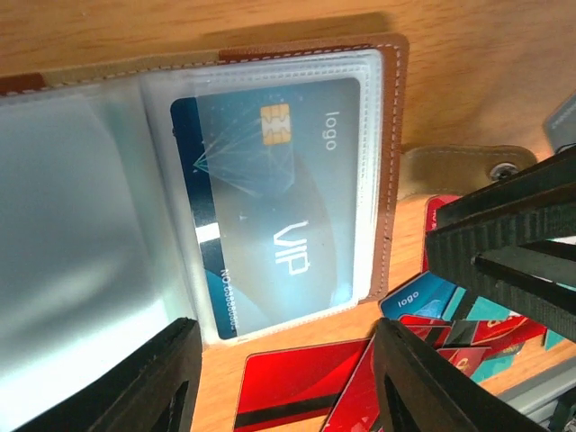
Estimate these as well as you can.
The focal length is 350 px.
Looking at this image, is the card holder near (147, 197) placed to the right or the left of the blue VIP card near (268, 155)?
left
Is a gripper opening of 4 cm too small to fit around the blue VIP card?
yes
